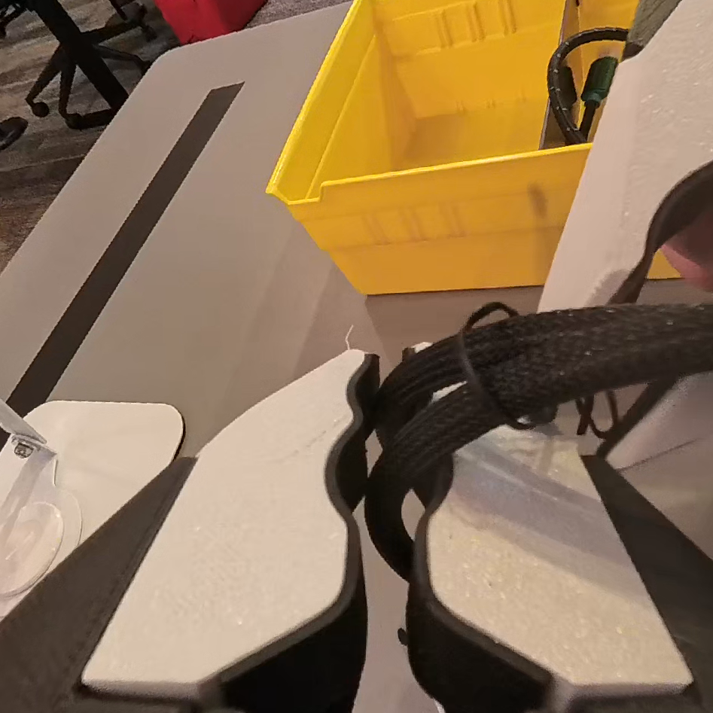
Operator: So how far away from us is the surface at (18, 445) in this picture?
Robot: It's about 43.1 cm away.
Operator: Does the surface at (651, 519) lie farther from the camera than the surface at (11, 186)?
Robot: No.
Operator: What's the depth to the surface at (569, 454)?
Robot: Approximately 9.1 cm.
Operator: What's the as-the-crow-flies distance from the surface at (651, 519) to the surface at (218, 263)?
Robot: roughly 47.0 cm
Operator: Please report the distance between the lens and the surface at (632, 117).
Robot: Estimated at 10.3 cm.
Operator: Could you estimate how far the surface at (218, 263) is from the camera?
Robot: 51.4 cm from the camera.
